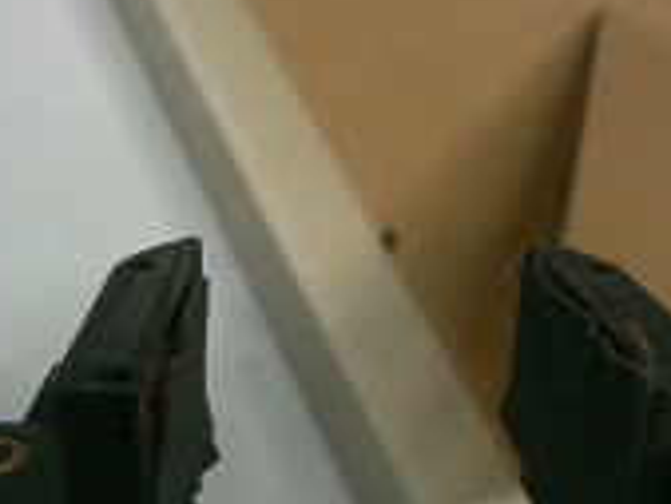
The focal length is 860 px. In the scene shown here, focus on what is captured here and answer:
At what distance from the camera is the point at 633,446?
0.256 feet

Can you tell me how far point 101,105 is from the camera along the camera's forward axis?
205 millimetres

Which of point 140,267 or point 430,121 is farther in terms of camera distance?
point 430,121

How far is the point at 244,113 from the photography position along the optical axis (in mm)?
193

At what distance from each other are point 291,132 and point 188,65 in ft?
0.09

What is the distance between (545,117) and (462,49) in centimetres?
2.9

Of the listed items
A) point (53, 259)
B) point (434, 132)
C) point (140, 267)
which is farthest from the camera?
point (434, 132)

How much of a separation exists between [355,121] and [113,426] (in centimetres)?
14.8

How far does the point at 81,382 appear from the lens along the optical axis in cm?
7.2

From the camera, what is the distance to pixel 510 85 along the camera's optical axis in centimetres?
23.9

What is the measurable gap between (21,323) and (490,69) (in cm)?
14.3

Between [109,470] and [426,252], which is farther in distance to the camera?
[426,252]

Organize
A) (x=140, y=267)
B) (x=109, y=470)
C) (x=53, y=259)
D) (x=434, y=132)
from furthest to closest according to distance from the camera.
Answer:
(x=434, y=132) → (x=53, y=259) → (x=140, y=267) → (x=109, y=470)

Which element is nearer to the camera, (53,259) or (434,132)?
(53,259)

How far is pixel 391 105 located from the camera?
21.8cm

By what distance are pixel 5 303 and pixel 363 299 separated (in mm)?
71

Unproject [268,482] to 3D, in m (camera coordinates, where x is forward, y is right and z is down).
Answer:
(0.164, -0.013, 0.045)

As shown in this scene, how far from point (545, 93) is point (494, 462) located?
118mm

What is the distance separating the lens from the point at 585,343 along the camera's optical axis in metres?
0.09

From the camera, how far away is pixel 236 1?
0.701 feet

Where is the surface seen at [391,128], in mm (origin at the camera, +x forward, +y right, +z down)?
(214, 13, -30)

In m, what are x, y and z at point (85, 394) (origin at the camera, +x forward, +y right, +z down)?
(0.071, -0.021, 0.012)

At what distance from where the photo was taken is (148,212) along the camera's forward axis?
19.1cm
